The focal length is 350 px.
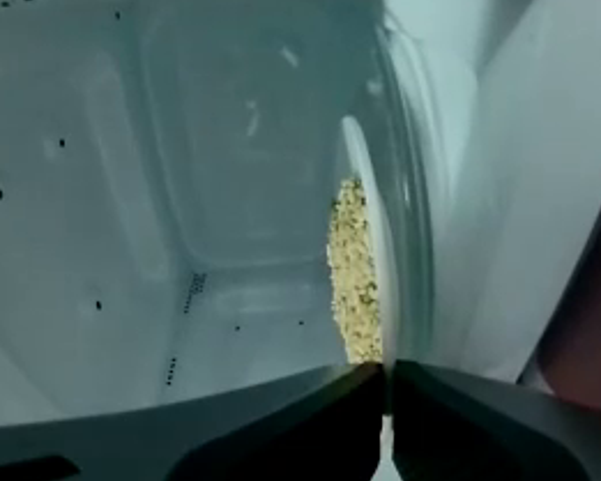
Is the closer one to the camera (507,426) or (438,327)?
(507,426)

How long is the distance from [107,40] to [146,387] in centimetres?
27.2

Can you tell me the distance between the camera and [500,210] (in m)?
0.063

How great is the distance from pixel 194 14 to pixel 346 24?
0.384 ft

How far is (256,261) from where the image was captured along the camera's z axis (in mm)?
405

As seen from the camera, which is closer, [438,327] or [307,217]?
[438,327]

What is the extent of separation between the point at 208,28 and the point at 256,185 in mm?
146

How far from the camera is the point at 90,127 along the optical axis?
0.253 m

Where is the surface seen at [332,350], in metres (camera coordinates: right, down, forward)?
(0.028, 0.108, 0.338)

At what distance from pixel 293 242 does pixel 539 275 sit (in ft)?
1.044

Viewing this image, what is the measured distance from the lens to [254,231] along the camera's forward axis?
37.8 cm

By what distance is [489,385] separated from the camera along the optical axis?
81 mm

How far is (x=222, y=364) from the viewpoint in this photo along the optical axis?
0.345 metres

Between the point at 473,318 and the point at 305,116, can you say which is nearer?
the point at 473,318

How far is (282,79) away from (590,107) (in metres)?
0.260

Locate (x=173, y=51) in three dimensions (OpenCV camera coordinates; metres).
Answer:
(-0.109, -0.148, 0.264)

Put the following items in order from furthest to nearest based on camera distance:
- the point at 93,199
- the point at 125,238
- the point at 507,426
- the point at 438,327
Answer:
the point at 125,238
the point at 93,199
the point at 438,327
the point at 507,426

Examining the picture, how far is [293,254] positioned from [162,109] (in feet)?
0.645

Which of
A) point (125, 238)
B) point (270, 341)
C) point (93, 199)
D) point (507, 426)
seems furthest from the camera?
point (270, 341)

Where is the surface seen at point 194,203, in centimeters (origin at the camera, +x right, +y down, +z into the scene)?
(-10.8, -3.6, 36.2)

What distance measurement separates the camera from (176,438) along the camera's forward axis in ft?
0.217

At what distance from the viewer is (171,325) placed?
35.4cm

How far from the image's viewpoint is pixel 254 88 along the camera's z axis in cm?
28.1
